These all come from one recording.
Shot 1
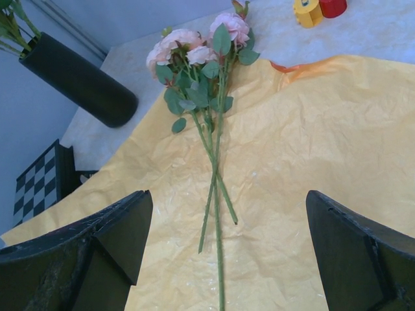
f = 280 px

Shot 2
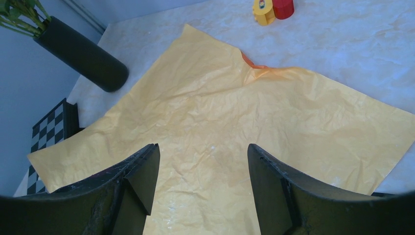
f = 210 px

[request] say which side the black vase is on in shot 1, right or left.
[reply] left
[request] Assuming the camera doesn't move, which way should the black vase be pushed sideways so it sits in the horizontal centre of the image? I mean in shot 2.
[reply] right
